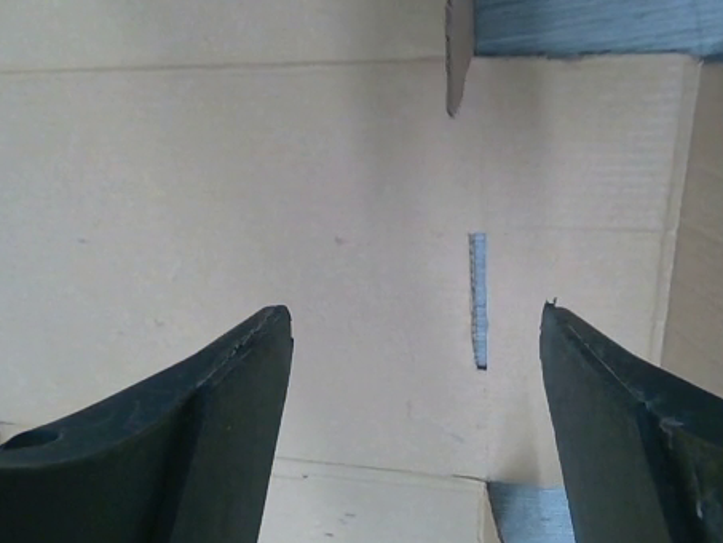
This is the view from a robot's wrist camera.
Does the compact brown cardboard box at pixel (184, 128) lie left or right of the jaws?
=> left
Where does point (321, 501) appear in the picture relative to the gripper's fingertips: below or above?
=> below
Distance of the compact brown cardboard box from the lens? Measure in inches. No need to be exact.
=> 9
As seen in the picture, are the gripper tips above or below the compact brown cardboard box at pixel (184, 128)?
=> below
